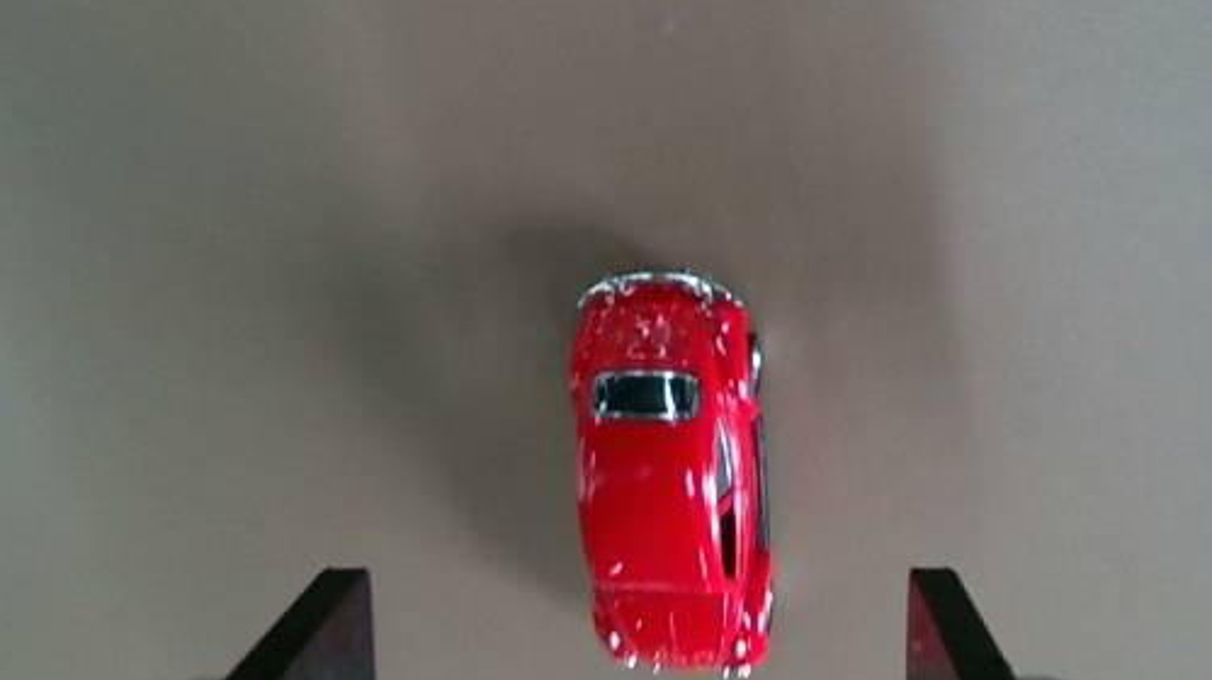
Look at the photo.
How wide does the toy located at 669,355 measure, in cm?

Maybe 4.6 centimeters.

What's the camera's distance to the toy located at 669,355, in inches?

The depth is 8.2 inches.

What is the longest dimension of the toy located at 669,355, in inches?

It comes to about 3.8 inches.

